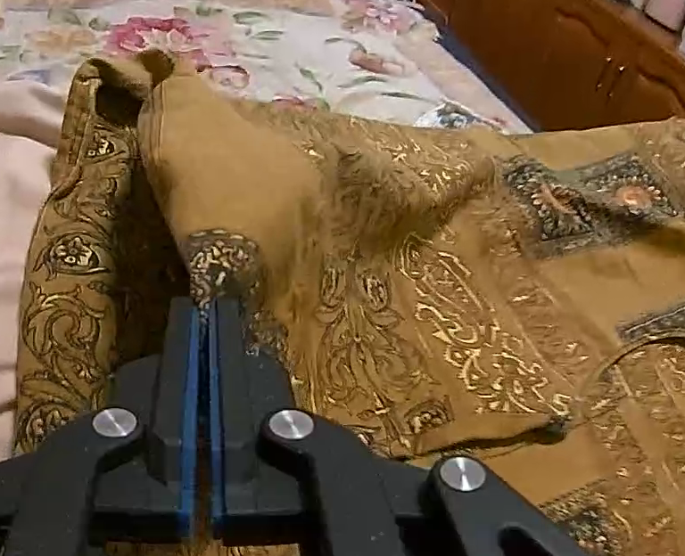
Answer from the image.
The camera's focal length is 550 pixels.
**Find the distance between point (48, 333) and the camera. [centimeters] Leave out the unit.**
16.4

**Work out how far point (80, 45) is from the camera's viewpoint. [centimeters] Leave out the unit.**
82.8

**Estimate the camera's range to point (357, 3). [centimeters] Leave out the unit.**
131.0

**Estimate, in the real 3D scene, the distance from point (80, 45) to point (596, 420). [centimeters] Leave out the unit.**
94.6

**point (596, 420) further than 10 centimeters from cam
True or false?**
True

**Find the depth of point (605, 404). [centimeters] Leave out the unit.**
26.8

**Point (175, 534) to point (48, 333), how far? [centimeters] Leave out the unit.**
12.1

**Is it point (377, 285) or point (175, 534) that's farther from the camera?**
point (377, 285)

